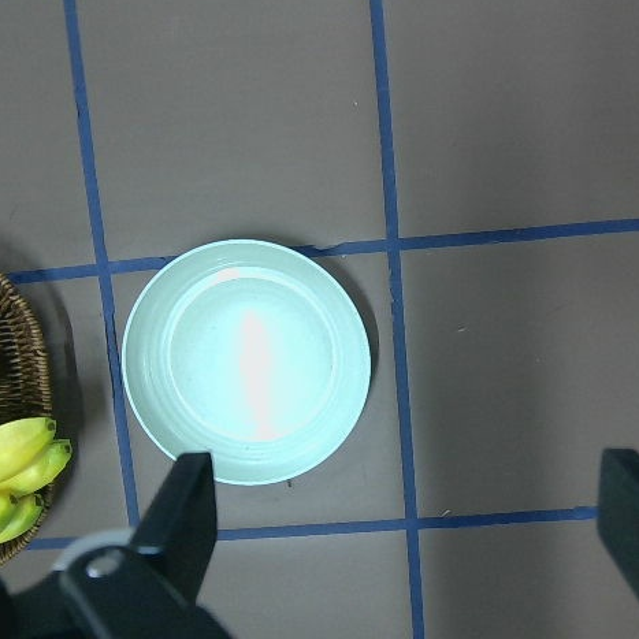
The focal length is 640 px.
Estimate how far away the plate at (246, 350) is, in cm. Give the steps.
Real span ≈ 19.7 cm
Opposite edges: (135, 306), (359, 415)
Apparent span = sqrt((359 - 135)^2 + (415 - 306)^2) = 249 px
Depth = focal length * real span / apparent span = 640 * 19.7 / 249 = 50.6 cm
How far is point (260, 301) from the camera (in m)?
0.515
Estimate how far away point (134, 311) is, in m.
0.501
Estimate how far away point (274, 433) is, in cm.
53.0
